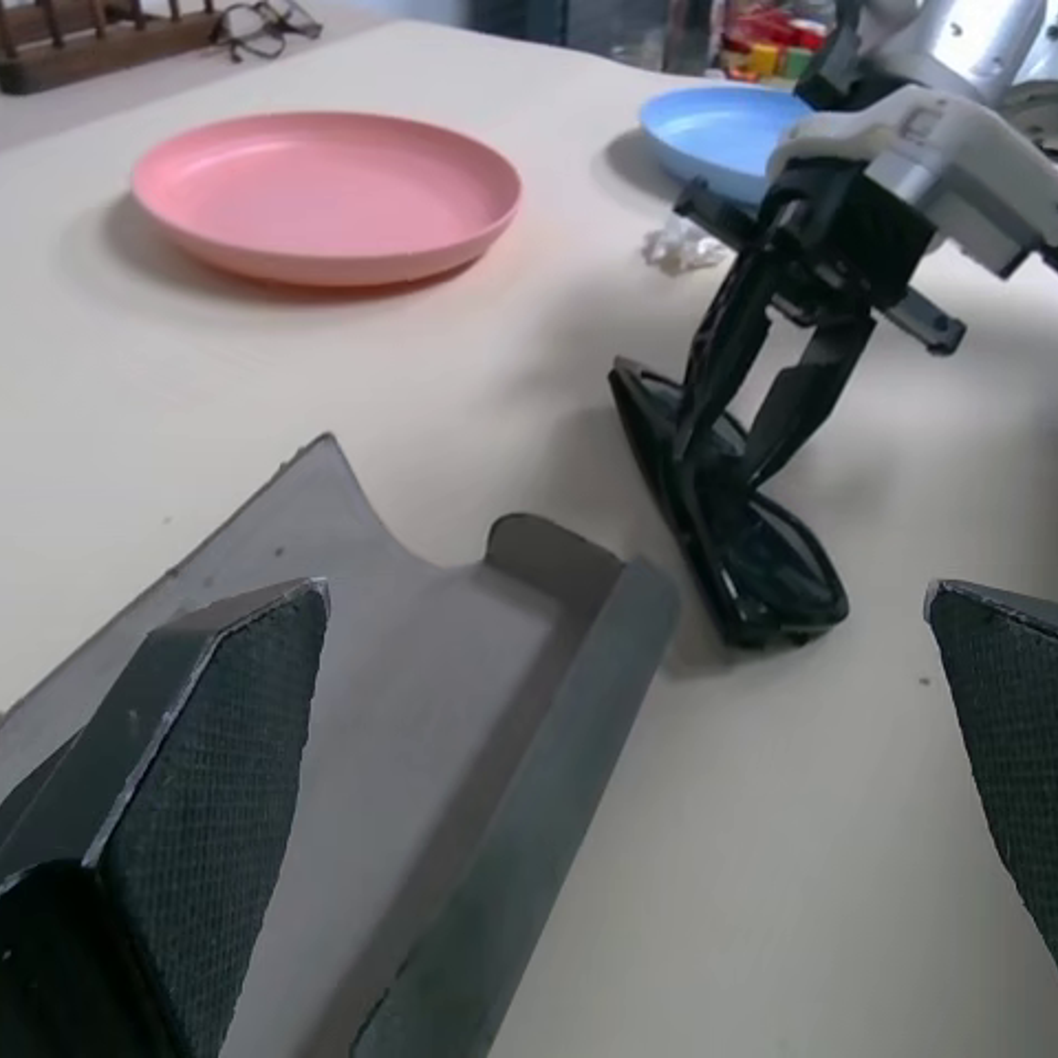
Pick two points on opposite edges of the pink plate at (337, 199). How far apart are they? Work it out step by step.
Real size ≈ 18.0 cm
Endpoints: (137, 199), (519, 199)
Size in the image = 519 − 137 = 382 px
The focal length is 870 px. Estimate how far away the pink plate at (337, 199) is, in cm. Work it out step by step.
Distance from the camera = focal length × real size / size in the image = 870 × 18.0 / 382 = 41.0 cm
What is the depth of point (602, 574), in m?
0.24
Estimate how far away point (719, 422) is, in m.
0.30
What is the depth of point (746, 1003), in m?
0.17
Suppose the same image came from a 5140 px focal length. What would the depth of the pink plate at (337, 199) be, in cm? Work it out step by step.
Distance from the camera = focal length × real size / size in the image = 5140 × 18.0 / 382 = 242.2 cm
